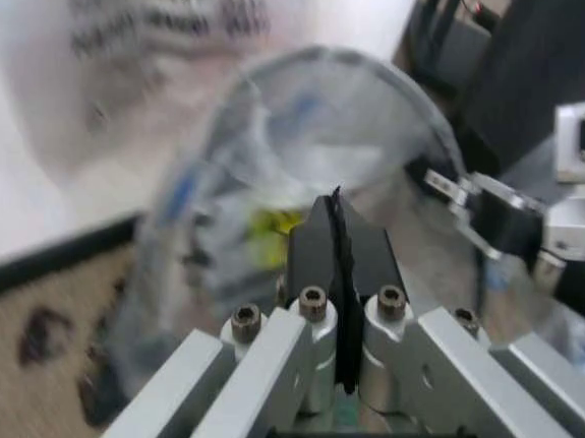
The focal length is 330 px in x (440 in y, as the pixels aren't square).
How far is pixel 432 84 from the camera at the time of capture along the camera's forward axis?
1.042 meters

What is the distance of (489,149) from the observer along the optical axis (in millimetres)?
696

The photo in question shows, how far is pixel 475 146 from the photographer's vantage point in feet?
2.366

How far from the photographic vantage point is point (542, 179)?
0.611 meters

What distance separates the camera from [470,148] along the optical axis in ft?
2.401

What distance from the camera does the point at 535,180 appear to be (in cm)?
62.0
